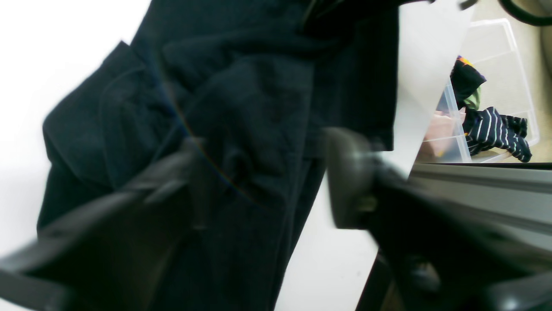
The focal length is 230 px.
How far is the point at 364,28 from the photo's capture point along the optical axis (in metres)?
0.221

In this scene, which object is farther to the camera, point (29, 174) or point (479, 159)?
point (479, 159)

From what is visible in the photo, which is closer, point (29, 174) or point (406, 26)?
point (29, 174)

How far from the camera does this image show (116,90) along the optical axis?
0.526ft

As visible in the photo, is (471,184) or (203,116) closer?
(203,116)

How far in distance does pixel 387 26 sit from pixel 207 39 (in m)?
0.170

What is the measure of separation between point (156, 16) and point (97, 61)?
0.058m

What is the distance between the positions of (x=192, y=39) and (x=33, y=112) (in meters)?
0.133

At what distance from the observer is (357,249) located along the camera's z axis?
0.779ft

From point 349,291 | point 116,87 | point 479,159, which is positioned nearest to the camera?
point 116,87

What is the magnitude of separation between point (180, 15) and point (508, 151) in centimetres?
118.8

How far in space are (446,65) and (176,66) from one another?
27.0cm

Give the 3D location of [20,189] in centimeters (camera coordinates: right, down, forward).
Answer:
(-19.6, 2.4, 17.3)

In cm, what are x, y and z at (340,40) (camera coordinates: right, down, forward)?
(5.5, -10.8, 21.5)

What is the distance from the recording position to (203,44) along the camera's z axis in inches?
6.73

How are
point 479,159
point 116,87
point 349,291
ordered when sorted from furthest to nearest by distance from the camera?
point 479,159, point 349,291, point 116,87

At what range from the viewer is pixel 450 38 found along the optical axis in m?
0.249

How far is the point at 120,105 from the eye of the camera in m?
0.158

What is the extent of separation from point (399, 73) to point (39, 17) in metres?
0.311

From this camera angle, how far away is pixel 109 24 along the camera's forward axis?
0.599ft

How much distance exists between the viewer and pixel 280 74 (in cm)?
18.2

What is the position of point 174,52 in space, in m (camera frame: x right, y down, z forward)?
(-0.076, -0.076, 0.168)

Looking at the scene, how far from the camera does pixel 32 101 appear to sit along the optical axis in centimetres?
17.4
